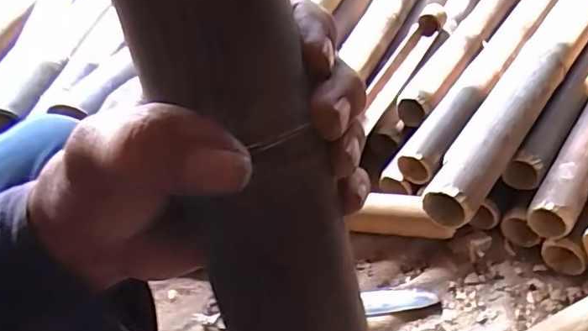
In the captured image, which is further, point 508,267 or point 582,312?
point 508,267

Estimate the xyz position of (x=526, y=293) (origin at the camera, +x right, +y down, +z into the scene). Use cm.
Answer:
(28.1, 15.6, 61.4)

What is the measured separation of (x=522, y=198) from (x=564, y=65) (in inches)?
8.21

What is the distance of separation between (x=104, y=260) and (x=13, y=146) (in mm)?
299

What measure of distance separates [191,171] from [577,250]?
0.560m

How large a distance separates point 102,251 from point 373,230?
19.25 inches

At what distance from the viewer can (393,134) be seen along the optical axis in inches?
31.96

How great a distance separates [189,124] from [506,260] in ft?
1.898

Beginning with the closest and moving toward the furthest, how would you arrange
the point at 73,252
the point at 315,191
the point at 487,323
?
the point at 315,191, the point at 73,252, the point at 487,323

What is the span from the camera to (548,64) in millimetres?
681

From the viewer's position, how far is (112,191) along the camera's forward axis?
0.197 m

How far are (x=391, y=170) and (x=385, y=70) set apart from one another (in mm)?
233

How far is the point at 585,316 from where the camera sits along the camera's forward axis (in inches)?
20.18

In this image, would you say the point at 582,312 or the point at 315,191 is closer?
the point at 315,191

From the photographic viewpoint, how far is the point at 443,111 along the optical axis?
728mm

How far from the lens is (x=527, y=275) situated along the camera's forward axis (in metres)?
0.630

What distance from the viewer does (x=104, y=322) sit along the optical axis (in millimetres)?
275

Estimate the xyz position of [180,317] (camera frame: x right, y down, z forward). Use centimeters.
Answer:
(-13.3, 18.2, 67.2)

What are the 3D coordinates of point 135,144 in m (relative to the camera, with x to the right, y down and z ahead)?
(-0.047, -0.006, 0.171)

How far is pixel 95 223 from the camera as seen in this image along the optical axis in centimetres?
21.6

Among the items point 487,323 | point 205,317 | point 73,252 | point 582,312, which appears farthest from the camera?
point 205,317

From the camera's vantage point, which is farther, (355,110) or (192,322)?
(192,322)

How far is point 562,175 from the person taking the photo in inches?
23.81
